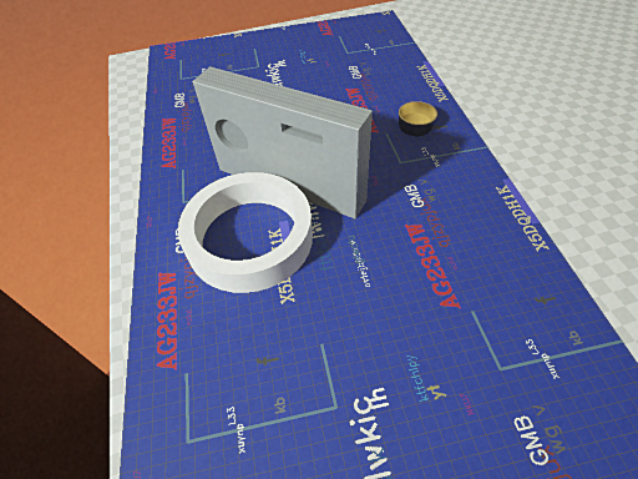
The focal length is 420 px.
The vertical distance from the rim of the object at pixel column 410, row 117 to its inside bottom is 0.01 m.
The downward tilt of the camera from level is 53 degrees.
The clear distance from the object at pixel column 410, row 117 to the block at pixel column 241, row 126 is 0.09 m.
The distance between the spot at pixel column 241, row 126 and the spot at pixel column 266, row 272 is 0.12 m.
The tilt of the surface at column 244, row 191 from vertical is 0 degrees.
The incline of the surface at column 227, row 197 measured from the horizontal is 90 degrees.
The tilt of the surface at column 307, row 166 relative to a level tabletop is 90 degrees.
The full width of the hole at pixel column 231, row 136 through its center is 0.03 m.
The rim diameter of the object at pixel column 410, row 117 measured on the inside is 0.03 m.
